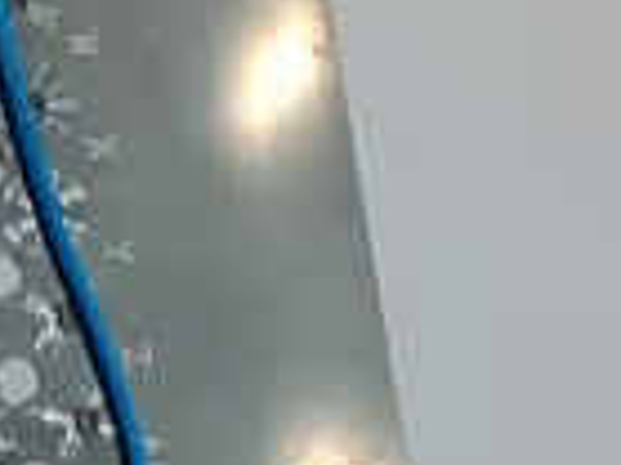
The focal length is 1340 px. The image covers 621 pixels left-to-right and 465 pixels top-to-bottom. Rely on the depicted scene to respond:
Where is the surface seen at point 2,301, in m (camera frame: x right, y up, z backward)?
(-0.057, -0.012, -0.244)

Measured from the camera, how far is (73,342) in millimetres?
246

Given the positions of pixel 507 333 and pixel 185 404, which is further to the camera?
pixel 507 333

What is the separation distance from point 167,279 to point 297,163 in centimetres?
3.4

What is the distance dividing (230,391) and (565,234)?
7.8 centimetres

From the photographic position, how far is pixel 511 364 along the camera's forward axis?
276 millimetres

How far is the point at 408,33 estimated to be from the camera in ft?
0.918

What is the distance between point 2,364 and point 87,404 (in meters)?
0.017

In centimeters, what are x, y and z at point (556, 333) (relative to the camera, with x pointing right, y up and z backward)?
(4.9, -2.1, -27.9)

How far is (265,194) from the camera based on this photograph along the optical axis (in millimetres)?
261

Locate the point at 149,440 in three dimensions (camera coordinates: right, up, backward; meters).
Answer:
(-0.030, -0.039, -0.247)

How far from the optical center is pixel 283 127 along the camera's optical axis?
264mm

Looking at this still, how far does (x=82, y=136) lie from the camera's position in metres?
0.253

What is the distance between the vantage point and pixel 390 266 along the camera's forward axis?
27.2cm

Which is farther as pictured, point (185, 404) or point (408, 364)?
point (408, 364)

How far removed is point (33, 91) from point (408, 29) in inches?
3.05

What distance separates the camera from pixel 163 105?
0.258 m

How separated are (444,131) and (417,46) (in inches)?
0.70

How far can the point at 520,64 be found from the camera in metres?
0.286

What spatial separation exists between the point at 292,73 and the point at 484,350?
67mm
